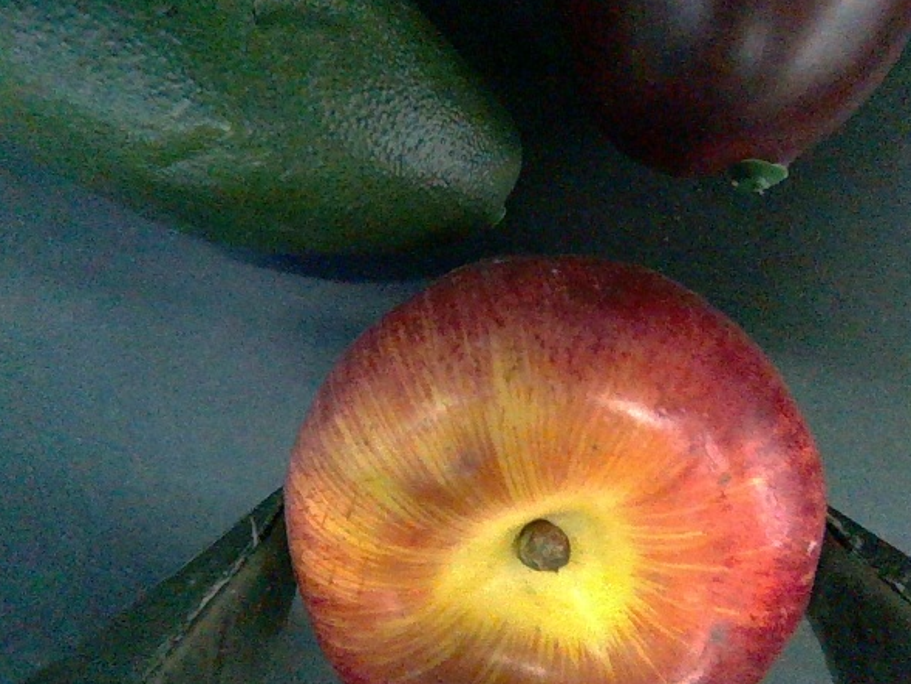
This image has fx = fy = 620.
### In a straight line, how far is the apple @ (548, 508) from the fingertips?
2.8 centimeters.

